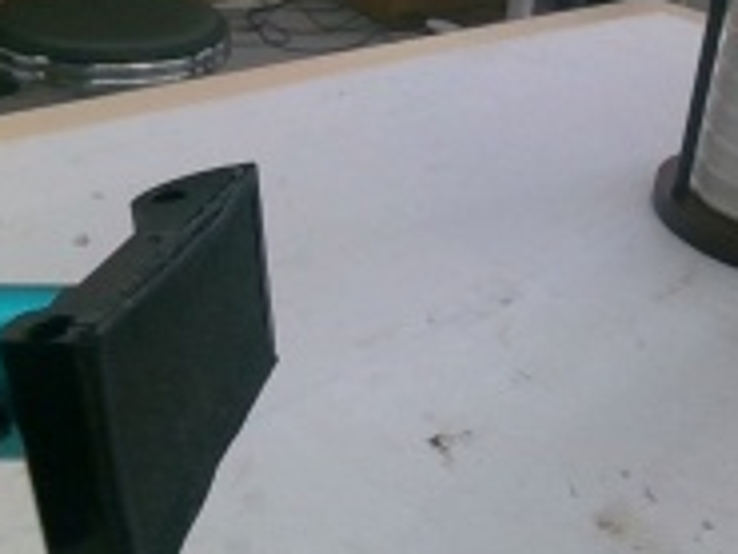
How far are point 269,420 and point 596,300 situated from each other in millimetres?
125

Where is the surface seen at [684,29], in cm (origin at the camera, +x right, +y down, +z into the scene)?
(24.6, -19.4, 63.7)

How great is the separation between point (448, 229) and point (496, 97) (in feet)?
0.523

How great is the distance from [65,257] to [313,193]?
3.83 inches

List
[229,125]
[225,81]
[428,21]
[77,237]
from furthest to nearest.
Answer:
[428,21] → [225,81] → [229,125] → [77,237]

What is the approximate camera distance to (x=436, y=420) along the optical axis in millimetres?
248

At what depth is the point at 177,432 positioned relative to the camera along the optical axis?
0.260ft

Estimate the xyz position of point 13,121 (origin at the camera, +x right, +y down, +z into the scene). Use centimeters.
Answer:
(-15.3, -6.9, 40.4)

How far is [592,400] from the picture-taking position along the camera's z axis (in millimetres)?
257

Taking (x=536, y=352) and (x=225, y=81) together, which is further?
(x=225, y=81)

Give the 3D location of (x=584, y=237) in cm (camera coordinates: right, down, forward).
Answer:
(8.7, -1.6, 34.2)

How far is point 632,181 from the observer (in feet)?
1.286

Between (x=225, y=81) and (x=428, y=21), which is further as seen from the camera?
(x=428, y=21)

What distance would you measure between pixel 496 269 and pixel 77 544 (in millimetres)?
257

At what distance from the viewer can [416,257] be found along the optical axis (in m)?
0.324

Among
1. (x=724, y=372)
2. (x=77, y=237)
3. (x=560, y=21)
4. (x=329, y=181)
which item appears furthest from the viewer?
(x=560, y=21)

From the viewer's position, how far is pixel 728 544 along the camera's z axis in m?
0.211

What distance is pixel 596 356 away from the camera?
275 mm

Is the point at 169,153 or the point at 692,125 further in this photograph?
the point at 169,153

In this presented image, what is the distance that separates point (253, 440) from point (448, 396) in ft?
0.185

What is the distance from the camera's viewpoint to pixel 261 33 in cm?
245.7

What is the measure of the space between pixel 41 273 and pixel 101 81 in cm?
88.8

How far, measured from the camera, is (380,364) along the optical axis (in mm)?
269
